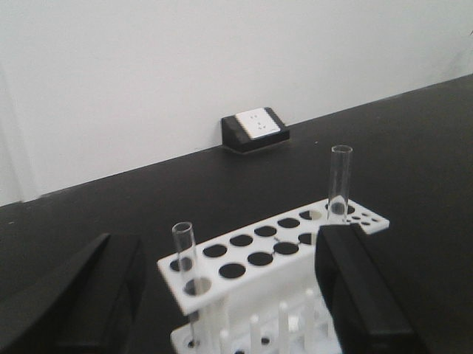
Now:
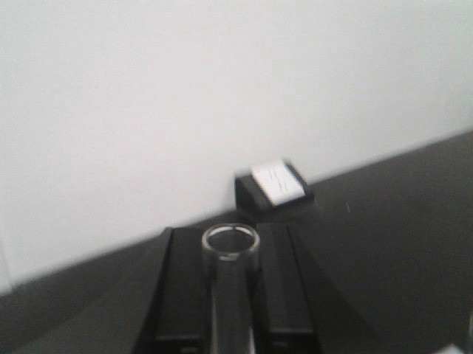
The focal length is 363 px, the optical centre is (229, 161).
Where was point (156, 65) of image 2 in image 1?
[148, 14]
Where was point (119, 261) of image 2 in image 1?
[123, 180]
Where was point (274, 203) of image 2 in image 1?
[252, 137]
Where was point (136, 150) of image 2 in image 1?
[133, 90]
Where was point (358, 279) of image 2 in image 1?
[312, 186]
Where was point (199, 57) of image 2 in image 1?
[186, 8]
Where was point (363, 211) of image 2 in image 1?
[329, 143]
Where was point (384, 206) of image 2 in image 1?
[348, 139]
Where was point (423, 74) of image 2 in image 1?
[397, 26]
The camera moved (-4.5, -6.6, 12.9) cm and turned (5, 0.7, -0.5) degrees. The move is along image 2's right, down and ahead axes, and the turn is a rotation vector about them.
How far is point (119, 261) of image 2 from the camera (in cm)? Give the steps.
Same point in image 1: (123, 180)
Lens distortion: small
Without the rotation = (123, 180) rotated by (-5, -0.7, 0.5) degrees = (117, 211)
Shift in y = 211 - 261 = -50 px
Pixels from centre = 211 - 161 = 50 px
Depth = (focal length * move down - pixels from centre * move ahead) / shift = (363 * (-6.6) - 50 * 12.9) / (-50) = (-2395.8 - 645) / (-50) = -3040.8 / (-50) = 60.8 cm
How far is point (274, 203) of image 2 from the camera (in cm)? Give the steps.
Same point in image 1: (252, 137)
Lens distortion: small
Without the rotation = (252, 137) rotated by (-5, -0.7, 0.5) degrees = (248, 169)
Shift in y = 169 - 203 = -34 px
Pixels from centre = 169 - 161 = 8 px
Depth = (focal length * move down - pixels from centre * move ahead) / shift = (363 * (-6.6) - 8 * 12.9) / (-34) = (-2395.8 - 103.2) / (-34) = -2499 / (-34) = 73.5 cm
